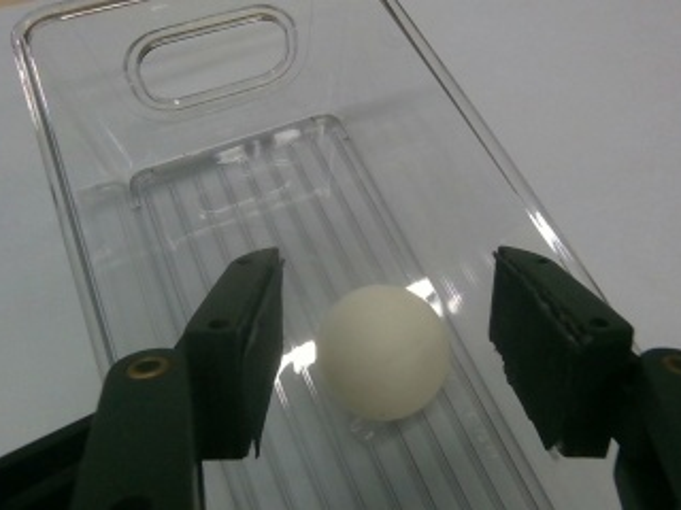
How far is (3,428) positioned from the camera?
147 millimetres

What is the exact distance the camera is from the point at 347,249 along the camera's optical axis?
180 mm

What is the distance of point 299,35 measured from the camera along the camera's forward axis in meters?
0.22

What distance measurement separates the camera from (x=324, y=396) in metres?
0.16

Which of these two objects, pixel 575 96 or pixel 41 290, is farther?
pixel 575 96

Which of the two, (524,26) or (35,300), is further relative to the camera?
(524,26)

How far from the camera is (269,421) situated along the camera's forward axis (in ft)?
0.50

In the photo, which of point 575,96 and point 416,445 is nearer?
point 416,445

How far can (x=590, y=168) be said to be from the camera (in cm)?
20.5

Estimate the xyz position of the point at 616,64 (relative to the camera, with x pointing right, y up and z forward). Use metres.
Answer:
(0.139, 0.096, 0.231)

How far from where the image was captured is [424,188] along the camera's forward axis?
0.637ft

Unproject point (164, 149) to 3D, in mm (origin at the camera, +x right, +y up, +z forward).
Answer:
(-72, 43, 189)

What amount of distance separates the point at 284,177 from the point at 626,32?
201 millimetres

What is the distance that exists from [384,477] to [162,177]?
5.43 inches

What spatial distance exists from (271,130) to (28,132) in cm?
9.9

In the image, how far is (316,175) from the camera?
0.626 ft
